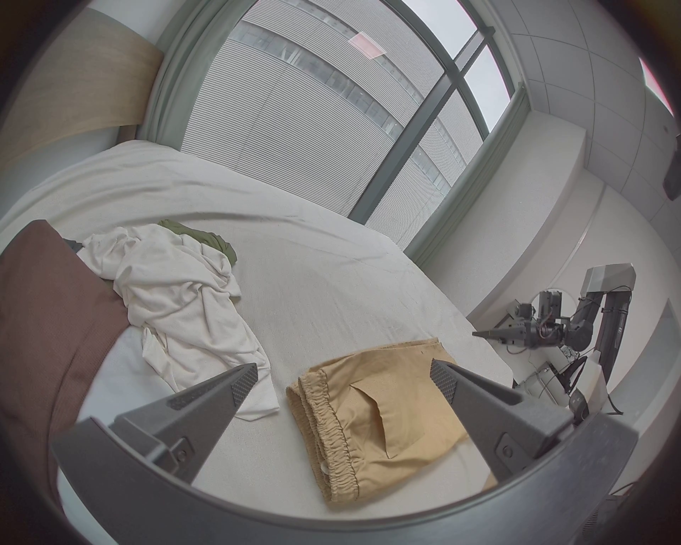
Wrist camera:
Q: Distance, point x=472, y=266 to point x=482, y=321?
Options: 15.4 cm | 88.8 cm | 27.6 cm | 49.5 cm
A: 88.8 cm
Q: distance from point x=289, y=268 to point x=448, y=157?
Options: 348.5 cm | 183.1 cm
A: 183.1 cm
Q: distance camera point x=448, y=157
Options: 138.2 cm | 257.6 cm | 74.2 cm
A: 138.2 cm
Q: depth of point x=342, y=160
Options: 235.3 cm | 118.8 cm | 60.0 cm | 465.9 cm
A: 118.8 cm
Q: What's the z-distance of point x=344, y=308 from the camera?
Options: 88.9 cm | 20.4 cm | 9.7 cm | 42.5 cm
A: 42.5 cm
